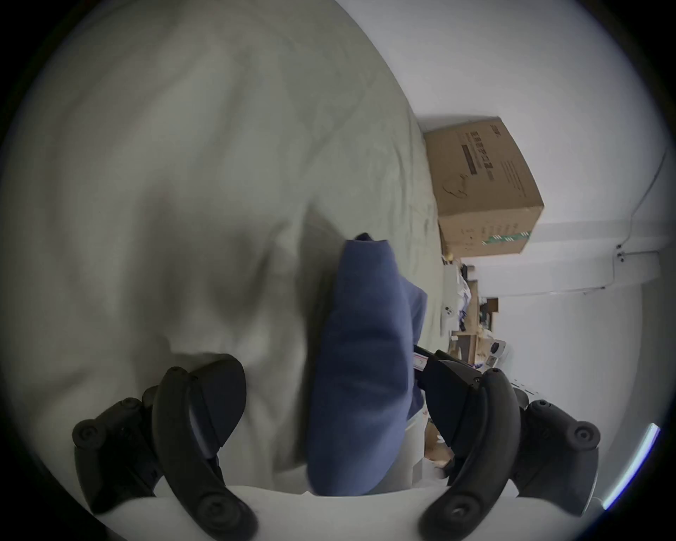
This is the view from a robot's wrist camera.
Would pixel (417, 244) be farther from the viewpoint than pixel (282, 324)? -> yes
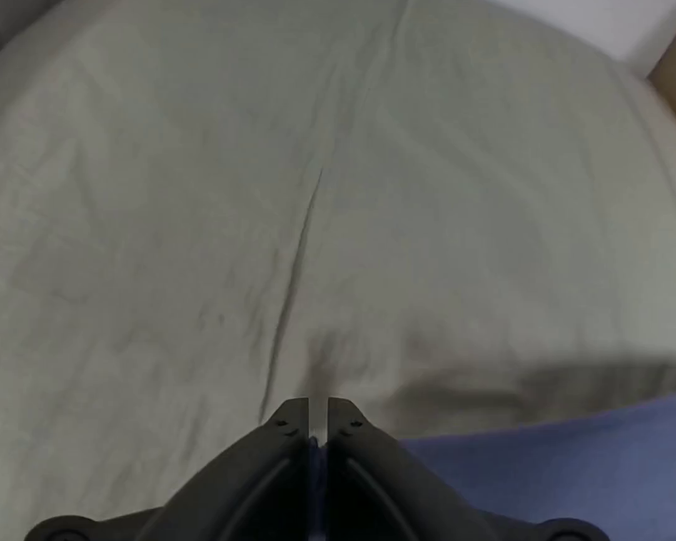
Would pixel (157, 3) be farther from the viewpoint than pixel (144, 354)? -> yes
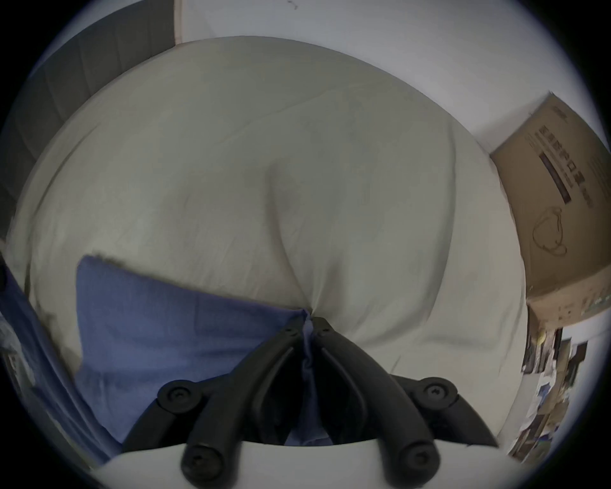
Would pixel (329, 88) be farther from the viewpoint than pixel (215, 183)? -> yes
